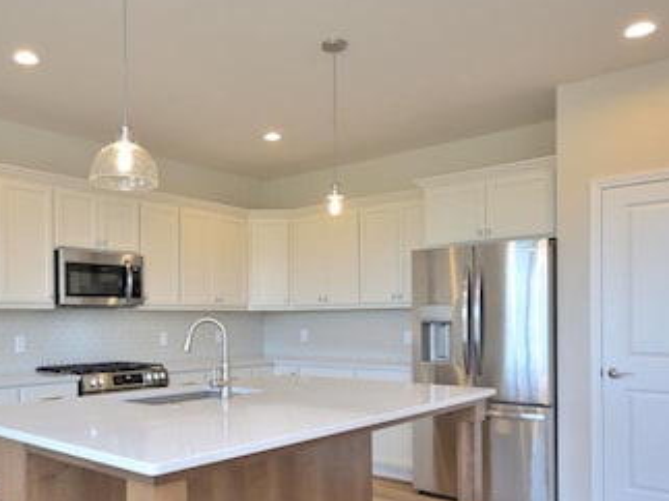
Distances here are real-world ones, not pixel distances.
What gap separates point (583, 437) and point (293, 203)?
135 inches

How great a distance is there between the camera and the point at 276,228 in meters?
5.95

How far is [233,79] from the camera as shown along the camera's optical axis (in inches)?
153

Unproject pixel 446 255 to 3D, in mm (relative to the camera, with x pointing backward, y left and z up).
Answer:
(-4701, -742, -52)

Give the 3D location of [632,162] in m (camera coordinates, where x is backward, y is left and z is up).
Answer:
(-4.14, -1.66, 0.48)

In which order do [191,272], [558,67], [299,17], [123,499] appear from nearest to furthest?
[123,499], [299,17], [558,67], [191,272]

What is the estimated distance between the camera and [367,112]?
4.63 metres

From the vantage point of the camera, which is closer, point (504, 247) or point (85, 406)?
point (85, 406)

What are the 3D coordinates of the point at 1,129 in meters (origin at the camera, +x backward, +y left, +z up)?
(-4.31, 2.35, 0.87)

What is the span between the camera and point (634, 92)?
13.6 ft

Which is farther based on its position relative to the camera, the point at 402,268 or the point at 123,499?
the point at 402,268

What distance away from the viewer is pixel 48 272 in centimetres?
415

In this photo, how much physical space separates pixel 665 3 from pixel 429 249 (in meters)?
2.01

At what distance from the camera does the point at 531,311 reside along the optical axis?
4.32 meters

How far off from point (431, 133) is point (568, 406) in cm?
224

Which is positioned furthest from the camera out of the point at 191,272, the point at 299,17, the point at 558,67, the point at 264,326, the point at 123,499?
the point at 264,326

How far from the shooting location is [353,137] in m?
5.23

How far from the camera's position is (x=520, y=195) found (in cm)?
460

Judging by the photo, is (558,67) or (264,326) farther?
(264,326)

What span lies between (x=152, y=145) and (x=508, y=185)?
271cm

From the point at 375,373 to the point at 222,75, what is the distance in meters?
2.64

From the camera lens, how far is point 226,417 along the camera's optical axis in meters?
2.29

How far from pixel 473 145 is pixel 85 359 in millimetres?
3471
